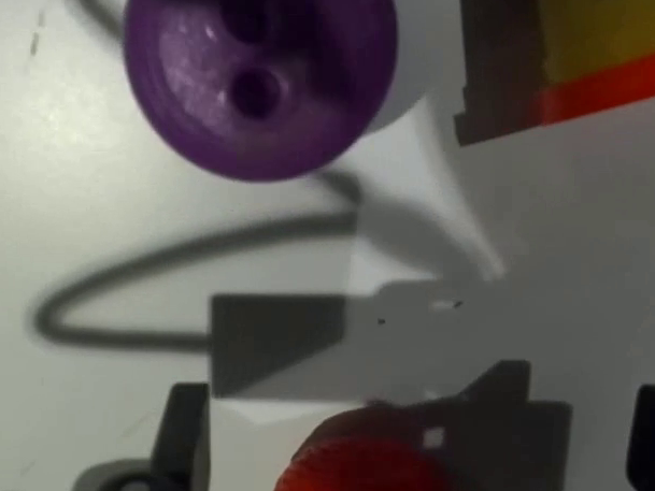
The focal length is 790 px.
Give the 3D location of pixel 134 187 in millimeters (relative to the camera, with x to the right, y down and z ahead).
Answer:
(-47, -14, 191)

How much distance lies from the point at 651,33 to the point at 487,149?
0.176 feet

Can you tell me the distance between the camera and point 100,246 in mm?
194

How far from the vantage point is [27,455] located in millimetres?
206

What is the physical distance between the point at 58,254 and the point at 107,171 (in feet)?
0.08

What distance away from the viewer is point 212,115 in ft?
0.41

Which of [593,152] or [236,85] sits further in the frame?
[593,152]

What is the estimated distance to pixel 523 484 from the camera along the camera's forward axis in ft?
0.70

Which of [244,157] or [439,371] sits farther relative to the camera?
[439,371]

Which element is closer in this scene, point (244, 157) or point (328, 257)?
point (244, 157)

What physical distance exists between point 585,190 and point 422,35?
0.178 feet

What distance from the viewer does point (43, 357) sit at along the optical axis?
0.654 feet

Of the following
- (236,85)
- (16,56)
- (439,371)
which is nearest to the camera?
(236,85)

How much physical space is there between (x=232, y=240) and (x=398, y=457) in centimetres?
6.6

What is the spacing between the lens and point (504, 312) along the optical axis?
20.1 cm

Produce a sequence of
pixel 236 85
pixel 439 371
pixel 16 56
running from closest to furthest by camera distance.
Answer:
pixel 236 85 → pixel 16 56 → pixel 439 371

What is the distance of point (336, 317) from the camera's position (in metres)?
0.20

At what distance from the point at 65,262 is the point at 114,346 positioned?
0.98 inches

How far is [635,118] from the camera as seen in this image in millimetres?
192

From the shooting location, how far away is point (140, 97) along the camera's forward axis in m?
0.13

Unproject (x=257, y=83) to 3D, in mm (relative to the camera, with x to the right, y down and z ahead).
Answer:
(-11, -26, 127)

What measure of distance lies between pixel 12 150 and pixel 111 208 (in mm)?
27

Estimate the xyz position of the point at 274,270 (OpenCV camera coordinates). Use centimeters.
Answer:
(-1.3, 0.6, 19.7)
